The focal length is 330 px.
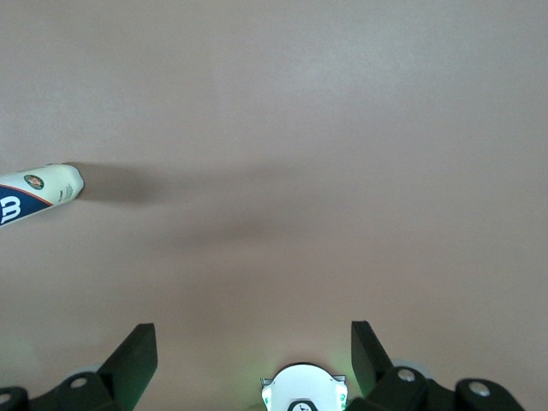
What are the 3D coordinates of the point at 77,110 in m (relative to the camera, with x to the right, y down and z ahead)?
(-0.363, -0.176, 0.600)

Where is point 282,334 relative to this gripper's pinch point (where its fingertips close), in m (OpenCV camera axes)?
(0.026, 0.213, 0.543)

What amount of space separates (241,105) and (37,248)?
1.713ft

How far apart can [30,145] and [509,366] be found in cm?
106.5

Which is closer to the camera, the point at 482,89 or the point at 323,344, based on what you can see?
the point at 482,89

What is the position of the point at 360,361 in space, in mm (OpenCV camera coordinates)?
(35, 64, 136)

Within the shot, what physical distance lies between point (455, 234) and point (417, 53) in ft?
1.089

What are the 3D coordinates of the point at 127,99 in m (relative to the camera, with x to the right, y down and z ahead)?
(-0.266, -0.192, 0.589)

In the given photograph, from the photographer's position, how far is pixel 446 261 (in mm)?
638

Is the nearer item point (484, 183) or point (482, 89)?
point (482, 89)

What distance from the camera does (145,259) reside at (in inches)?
26.61

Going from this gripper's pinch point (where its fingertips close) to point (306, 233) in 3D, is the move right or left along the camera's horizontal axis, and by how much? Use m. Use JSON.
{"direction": "right", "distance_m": 0.069}

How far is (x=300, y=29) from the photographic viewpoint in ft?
1.775

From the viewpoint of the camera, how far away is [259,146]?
599 millimetres

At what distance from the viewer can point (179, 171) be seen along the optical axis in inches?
24.42

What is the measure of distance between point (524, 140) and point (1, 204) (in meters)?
0.825

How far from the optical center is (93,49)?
569 millimetres

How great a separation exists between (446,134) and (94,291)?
0.764 meters

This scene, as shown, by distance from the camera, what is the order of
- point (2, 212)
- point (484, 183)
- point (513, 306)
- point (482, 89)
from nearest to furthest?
point (2, 212)
point (482, 89)
point (484, 183)
point (513, 306)

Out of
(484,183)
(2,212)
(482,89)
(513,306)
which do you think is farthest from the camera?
(513,306)

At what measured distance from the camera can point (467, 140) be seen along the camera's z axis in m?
0.573

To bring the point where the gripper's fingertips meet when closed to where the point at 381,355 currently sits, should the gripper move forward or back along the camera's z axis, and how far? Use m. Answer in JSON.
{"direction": "back", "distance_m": 0.046}

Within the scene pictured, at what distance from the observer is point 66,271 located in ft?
2.285

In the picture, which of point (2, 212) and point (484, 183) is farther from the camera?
point (484, 183)

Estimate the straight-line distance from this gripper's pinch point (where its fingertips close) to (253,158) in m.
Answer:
0.466

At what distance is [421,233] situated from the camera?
625mm

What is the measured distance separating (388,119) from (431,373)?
21.65 inches
